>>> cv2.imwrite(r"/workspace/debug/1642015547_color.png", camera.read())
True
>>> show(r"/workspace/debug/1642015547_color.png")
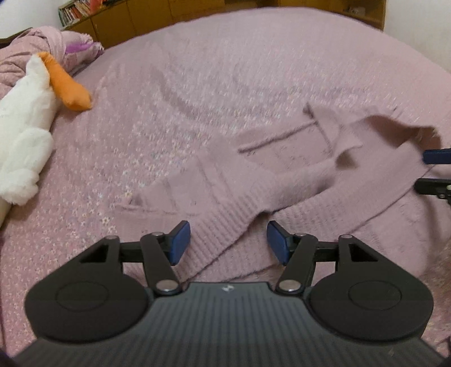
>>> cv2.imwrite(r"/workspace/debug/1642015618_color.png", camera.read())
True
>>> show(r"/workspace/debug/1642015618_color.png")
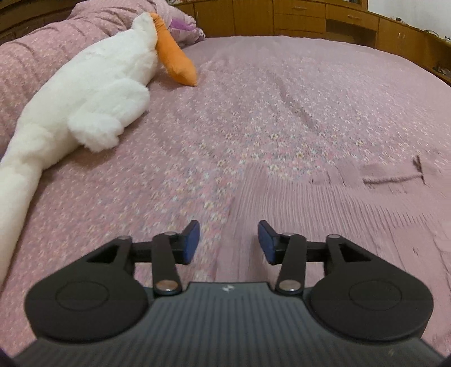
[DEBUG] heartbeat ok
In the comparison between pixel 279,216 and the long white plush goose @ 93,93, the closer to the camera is pixel 279,216.
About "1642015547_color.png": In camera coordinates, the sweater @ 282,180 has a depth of 0.193 m.
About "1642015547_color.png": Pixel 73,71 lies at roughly 0.798 m from the camera.
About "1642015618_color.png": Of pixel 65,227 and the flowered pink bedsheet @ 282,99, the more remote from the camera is the flowered pink bedsheet @ 282,99.
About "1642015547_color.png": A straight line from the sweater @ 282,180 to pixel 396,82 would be 0.465 m long.
